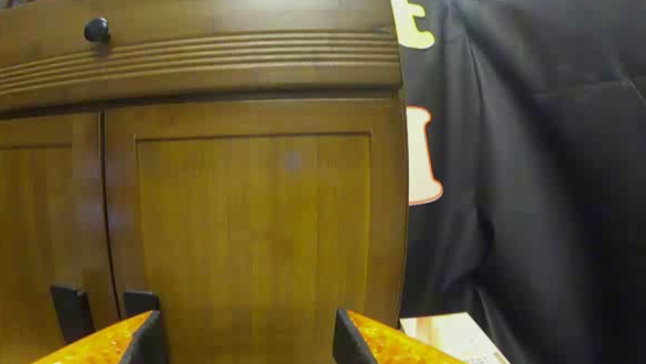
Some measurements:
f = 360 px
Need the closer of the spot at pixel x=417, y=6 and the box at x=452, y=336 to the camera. Should be the box at x=452, y=336.
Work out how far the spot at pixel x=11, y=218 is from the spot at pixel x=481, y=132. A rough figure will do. Around 114 centimeters, point to point.
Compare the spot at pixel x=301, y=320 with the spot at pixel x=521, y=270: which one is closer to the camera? That's the spot at pixel x=301, y=320.
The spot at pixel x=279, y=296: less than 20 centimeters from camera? no
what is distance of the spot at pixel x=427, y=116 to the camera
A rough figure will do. Maybe 101 centimeters.
